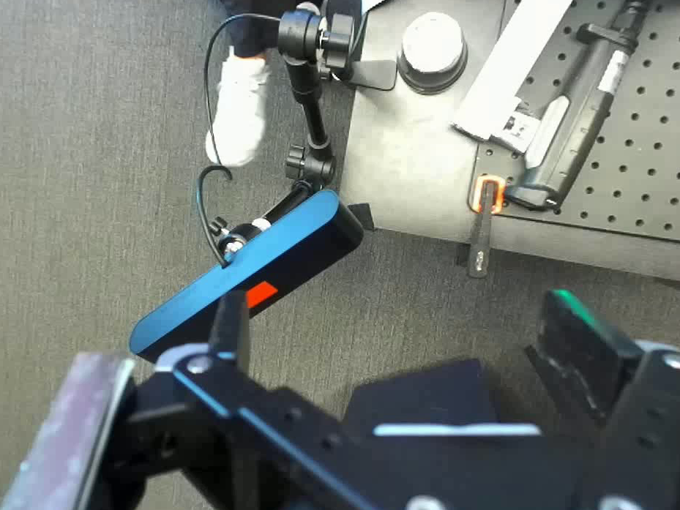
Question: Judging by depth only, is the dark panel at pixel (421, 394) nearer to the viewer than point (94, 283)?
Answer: Yes

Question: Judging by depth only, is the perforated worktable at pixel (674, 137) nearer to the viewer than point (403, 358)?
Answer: Yes

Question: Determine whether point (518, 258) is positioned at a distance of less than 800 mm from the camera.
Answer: No

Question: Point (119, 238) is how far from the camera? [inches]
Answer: About 61.3 in

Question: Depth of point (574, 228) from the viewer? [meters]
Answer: About 0.584 m

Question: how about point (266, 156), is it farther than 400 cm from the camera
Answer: No

